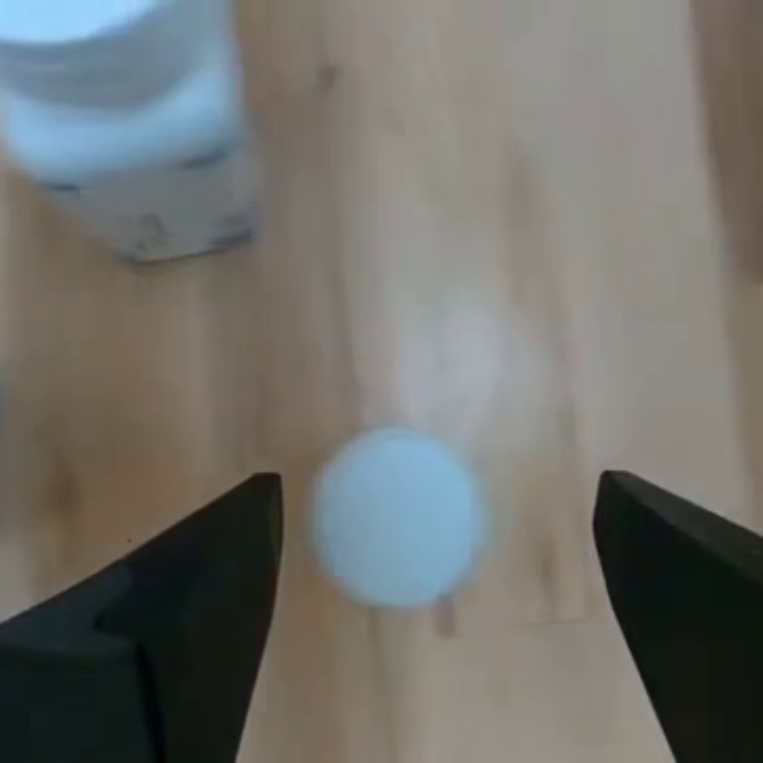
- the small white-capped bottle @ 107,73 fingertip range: 0.080 m
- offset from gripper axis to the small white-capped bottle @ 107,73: 0.047 m left, 0.063 m up
